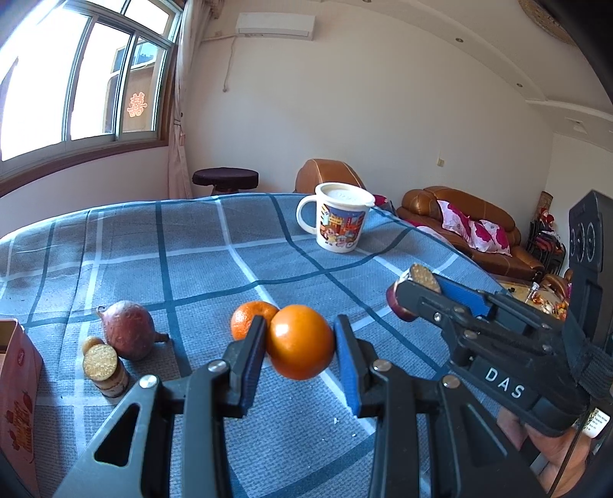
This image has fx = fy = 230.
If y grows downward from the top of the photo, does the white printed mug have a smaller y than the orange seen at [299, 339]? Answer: yes
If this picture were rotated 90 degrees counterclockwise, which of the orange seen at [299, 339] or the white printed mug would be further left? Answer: the white printed mug
